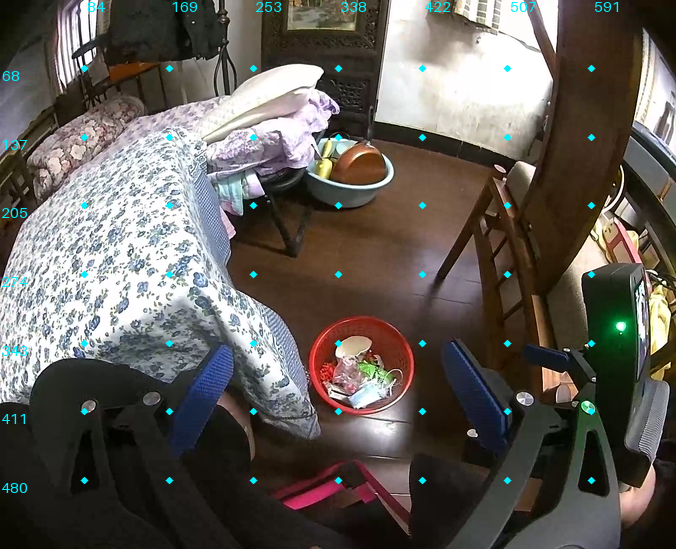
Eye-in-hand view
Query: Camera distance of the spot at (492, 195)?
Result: approximately 0.524m
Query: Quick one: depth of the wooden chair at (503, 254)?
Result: approximately 0.511m
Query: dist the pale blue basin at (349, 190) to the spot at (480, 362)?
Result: approximately 0.727m
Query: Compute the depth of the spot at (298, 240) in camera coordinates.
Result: approximately 0.895m
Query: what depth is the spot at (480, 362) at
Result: approximately 0.679m
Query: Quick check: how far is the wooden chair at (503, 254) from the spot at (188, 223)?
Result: approximately 0.603m
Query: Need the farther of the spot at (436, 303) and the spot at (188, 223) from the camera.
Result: the spot at (436, 303)
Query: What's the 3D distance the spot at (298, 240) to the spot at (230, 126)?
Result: approximately 0.453m
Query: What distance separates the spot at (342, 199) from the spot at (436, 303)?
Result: approximately 0.508m
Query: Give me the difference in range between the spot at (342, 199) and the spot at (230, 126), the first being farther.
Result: approximately 0.404m
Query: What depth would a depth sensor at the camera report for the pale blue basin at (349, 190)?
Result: approximately 0.897m
